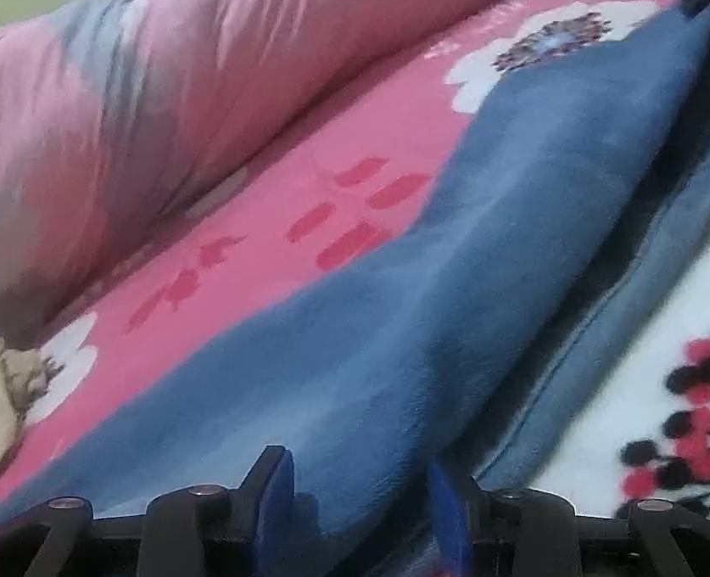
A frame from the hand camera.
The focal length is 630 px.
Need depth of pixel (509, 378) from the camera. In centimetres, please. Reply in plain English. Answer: The estimated depth of pixel (509, 378) from the camera is 18.6 cm.
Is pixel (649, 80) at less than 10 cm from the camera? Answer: No.
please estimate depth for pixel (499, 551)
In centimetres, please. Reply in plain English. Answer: In camera coordinates, pixel (499, 551) has a depth of 9.6 cm.
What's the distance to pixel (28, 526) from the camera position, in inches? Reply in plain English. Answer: The range from the camera to pixel (28, 526) is 3.3 in.
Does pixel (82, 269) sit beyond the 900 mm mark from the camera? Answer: No.
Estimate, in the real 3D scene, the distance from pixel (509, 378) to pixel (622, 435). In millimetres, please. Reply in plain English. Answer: Pixel (509, 378) and pixel (622, 435) sit about 39 mm from each other.
